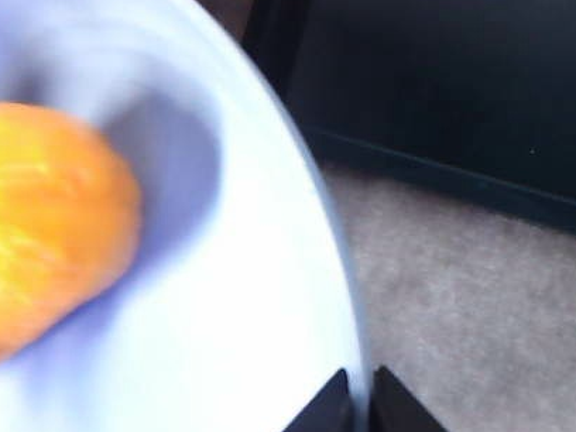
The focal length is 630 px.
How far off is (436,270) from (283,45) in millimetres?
124

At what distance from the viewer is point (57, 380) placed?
7.36 inches

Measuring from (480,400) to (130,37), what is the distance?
0.17 meters

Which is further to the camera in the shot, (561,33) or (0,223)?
(561,33)

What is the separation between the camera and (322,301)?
0.13 metres

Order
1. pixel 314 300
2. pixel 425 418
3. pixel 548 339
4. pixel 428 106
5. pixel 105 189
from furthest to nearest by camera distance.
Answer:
1. pixel 428 106
2. pixel 548 339
3. pixel 105 189
4. pixel 314 300
5. pixel 425 418

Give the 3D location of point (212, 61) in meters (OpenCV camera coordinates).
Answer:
(-0.016, -0.032, 0.137)

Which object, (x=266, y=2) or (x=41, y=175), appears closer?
(x=41, y=175)

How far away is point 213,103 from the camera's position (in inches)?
5.69

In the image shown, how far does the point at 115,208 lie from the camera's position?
6.22 inches

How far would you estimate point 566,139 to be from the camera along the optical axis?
212mm

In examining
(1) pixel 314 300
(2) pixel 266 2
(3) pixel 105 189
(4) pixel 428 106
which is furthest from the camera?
(2) pixel 266 2

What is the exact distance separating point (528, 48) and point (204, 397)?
164 millimetres

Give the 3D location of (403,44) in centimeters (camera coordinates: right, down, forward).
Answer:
(4.6, -6.9, 25.5)

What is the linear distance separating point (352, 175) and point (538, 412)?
0.12m

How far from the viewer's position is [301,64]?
0.28m

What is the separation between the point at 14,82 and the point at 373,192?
13.4cm

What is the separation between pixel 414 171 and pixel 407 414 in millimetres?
159

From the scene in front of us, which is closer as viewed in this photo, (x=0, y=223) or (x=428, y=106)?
(x=0, y=223)

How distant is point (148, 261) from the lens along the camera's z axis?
16.7 centimetres

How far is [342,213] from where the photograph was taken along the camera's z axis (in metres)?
0.27

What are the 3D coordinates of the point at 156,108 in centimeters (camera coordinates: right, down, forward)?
(-3.1, -2.6, 15.7)

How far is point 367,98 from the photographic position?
0.26m
